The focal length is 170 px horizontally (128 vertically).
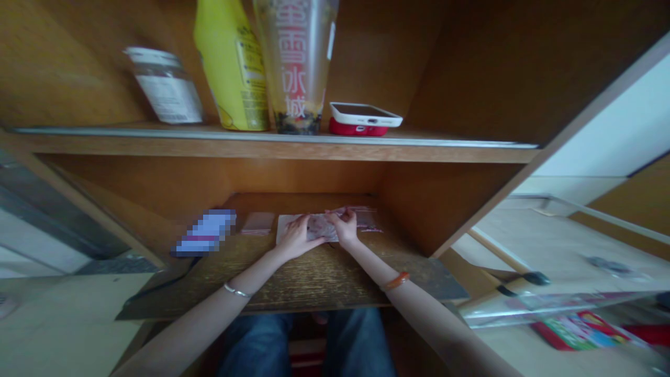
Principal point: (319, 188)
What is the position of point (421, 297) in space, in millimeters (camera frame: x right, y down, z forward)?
(166, 235, 272)

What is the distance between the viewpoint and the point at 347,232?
1.224 feet

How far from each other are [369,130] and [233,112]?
0.181m

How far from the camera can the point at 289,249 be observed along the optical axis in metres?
0.354

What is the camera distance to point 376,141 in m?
0.187

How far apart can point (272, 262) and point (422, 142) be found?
0.367m

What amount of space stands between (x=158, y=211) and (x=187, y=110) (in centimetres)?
25.2

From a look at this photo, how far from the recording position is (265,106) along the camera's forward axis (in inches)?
8.61

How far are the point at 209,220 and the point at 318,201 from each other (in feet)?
1.064

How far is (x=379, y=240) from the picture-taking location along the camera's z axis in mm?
445

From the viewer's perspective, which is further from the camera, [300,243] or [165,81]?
[300,243]

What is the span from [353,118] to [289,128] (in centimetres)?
7.7

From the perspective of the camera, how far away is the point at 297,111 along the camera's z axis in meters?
0.187

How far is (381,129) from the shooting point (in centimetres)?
24.3

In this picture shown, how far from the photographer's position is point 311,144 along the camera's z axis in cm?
18.1

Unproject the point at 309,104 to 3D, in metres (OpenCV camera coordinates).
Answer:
(-0.011, -0.128, 0.189)

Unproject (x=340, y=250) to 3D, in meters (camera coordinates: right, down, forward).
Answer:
(0.048, 0.192, 0.397)

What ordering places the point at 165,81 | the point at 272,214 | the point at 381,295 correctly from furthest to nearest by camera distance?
1. the point at 272,214
2. the point at 381,295
3. the point at 165,81

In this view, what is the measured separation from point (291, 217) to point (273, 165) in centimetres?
25.4

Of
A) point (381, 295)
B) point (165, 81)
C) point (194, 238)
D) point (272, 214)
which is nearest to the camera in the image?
point (165, 81)

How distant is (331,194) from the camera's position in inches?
24.80
